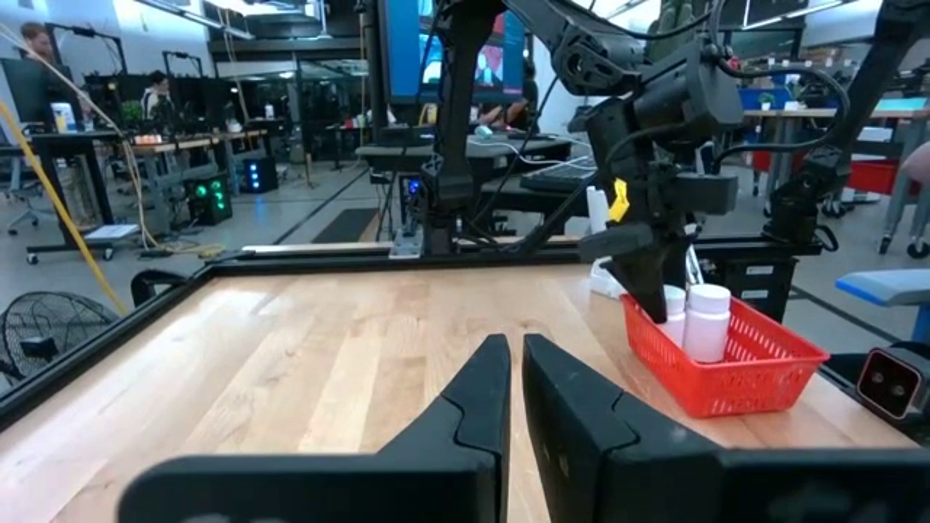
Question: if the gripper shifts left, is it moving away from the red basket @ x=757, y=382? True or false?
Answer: true

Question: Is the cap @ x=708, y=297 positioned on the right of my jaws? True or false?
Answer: true

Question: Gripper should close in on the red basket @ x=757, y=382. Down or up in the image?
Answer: down

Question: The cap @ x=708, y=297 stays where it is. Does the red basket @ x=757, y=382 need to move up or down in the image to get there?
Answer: up

